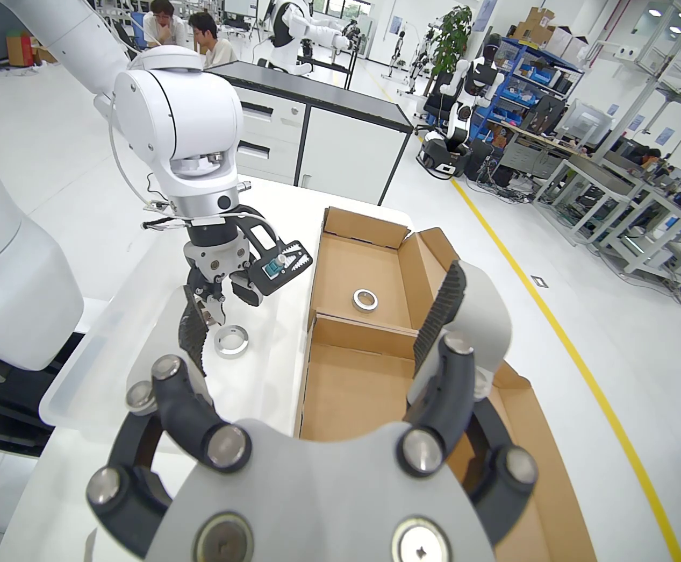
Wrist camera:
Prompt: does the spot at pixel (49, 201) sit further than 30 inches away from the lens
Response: Yes.

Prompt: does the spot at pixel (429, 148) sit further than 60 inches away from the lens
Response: Yes.

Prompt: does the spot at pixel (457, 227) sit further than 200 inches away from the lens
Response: No.

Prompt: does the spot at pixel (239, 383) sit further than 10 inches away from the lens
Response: Yes.

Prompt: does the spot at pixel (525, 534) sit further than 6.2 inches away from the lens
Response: Yes.

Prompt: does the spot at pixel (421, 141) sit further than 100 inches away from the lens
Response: Yes.

